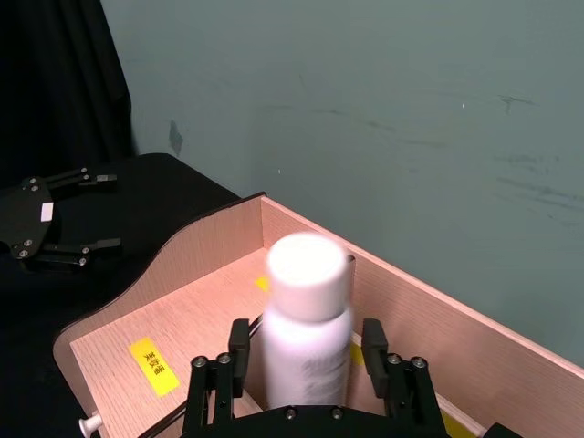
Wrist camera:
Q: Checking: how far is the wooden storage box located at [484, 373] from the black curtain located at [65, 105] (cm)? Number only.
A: 94.6
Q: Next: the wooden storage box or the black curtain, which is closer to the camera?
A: wooden storage box
